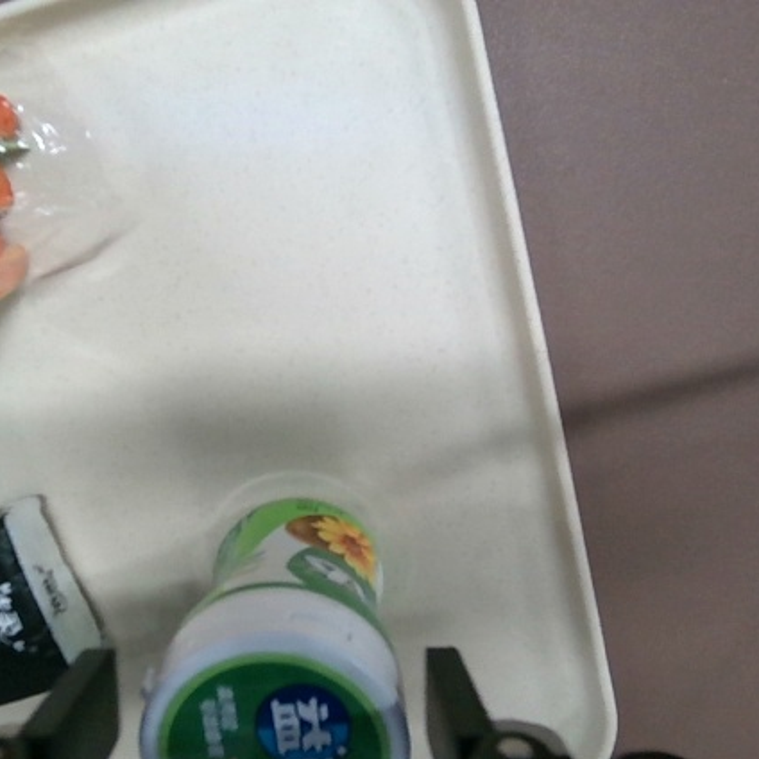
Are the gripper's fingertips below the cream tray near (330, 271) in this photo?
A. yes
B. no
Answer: A
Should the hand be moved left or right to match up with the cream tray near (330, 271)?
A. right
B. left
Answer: A
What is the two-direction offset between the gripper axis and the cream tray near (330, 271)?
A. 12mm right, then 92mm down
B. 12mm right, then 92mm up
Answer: B
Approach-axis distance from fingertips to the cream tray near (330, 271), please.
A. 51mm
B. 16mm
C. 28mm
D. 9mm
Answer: A
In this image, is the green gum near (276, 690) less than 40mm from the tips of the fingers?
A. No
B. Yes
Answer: B
